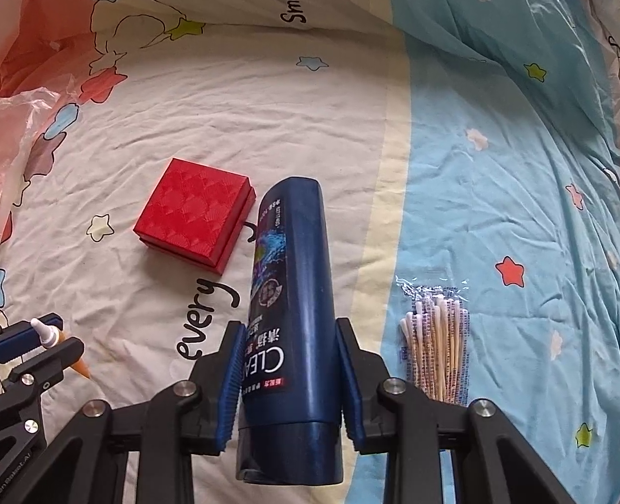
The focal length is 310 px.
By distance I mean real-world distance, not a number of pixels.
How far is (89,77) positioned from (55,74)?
10.8 centimetres

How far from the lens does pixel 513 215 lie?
250 mm

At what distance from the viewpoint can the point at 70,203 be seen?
236mm

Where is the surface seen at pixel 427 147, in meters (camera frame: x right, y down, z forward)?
(0.115, -0.100, 0.269)

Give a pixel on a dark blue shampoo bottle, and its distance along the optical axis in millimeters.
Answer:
(294,309), 100 millimeters

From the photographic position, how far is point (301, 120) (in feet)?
0.896

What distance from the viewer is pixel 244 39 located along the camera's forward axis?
320mm

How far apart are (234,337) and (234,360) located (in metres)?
0.011

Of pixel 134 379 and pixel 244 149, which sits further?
pixel 244 149

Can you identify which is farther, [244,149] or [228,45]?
[228,45]

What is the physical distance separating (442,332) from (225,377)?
0.564 feet

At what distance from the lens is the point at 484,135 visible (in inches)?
11.02

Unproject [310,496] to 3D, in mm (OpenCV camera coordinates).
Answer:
(5, 176, 168)

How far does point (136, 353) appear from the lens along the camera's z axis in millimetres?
196

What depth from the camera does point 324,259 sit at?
122mm

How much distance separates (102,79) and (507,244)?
52.5 centimetres

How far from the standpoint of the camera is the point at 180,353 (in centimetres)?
19.9

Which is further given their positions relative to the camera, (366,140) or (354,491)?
(366,140)
